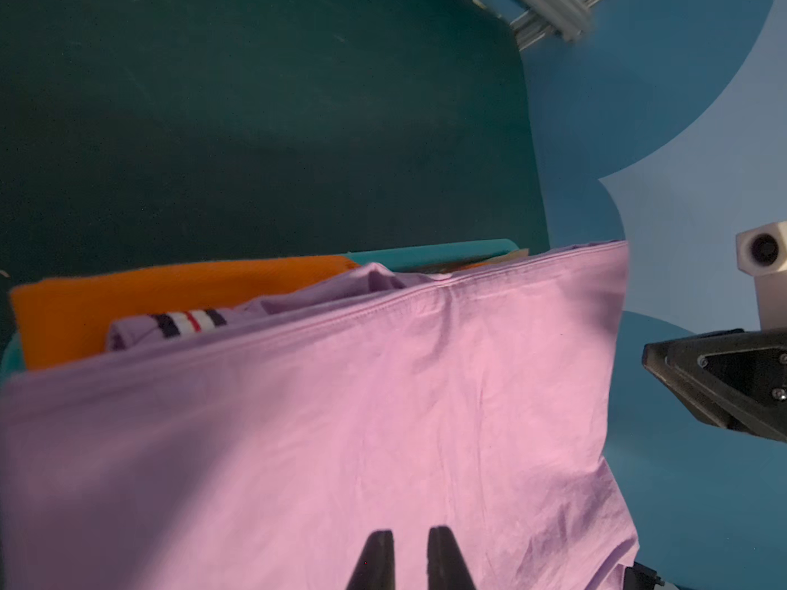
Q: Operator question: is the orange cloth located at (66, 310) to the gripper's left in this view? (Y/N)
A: Y.
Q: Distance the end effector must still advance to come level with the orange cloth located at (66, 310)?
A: Roughly 4.2 cm.
